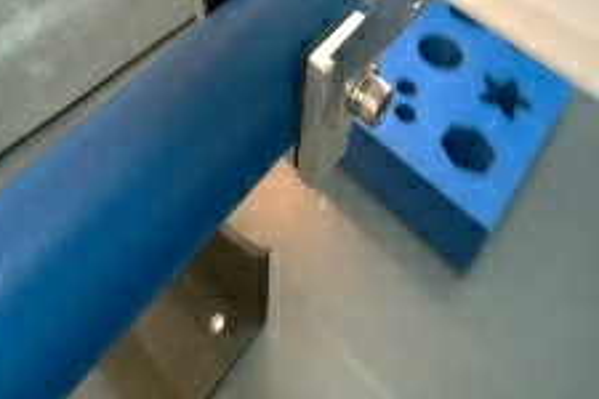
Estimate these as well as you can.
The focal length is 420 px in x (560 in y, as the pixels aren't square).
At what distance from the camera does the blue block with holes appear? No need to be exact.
roughly 36 cm
